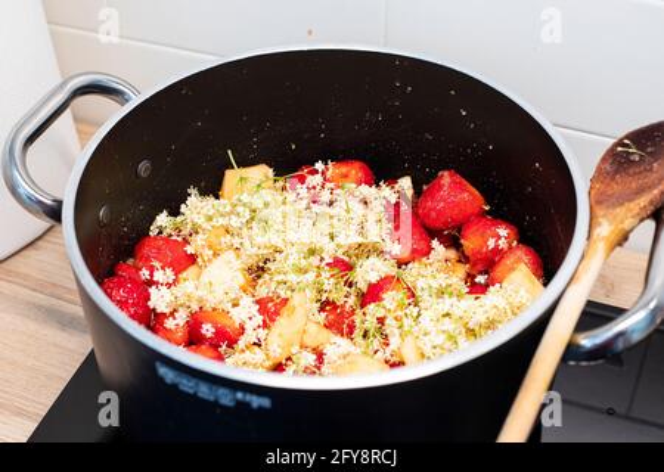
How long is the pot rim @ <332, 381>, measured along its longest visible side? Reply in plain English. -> It's 0.206 metres long.
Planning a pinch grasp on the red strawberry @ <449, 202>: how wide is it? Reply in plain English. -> 0.034 metres or so.
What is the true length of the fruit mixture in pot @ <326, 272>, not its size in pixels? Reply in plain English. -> close to 0.222 metres
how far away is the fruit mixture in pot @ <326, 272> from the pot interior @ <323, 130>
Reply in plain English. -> My estimate is 0.093 metres.
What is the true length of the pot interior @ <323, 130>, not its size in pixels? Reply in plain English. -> I'd guess 0.238 metres.
